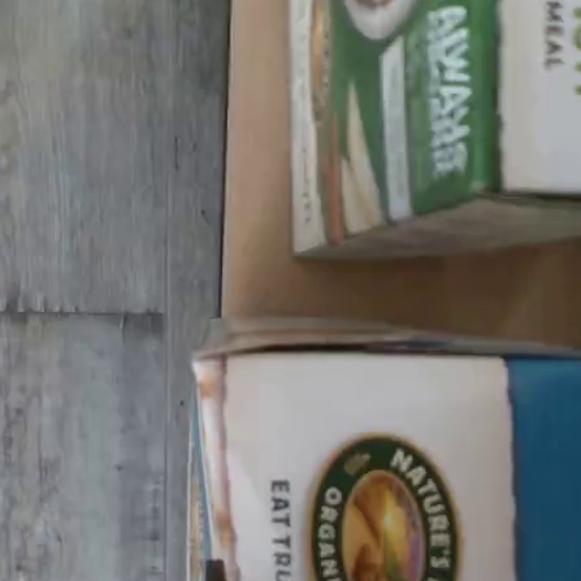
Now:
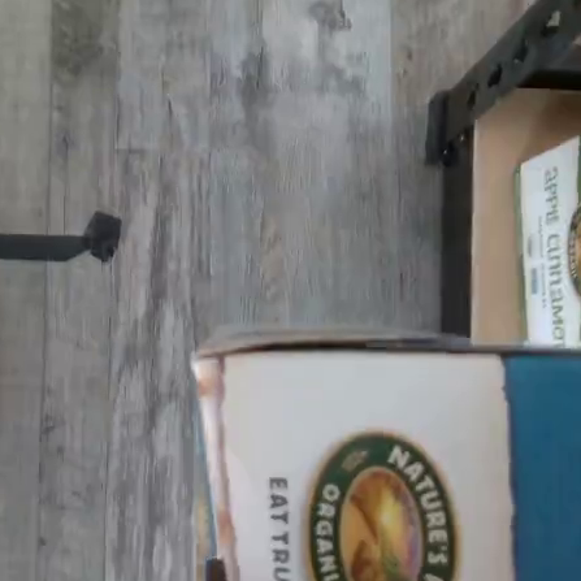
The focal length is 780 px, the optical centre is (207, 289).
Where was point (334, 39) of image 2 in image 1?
out of view
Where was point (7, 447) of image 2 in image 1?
out of view
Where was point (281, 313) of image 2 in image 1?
[15, 193]
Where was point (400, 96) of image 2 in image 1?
out of view
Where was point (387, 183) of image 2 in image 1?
[163, 16]
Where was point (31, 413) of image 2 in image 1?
out of view
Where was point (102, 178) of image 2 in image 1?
out of view
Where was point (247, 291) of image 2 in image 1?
out of view
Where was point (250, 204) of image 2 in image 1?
out of view
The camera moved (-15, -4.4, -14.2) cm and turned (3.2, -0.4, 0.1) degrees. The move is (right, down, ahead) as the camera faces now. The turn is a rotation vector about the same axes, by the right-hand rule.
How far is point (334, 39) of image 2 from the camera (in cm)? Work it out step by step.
Same point in image 1: out of view, so can't triangulate
Depth by eye ≈ 57.0 cm
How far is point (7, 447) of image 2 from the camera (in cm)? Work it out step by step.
Same point in image 1: out of view, so can't triangulate
Depth by eye ≈ 55.0 cm
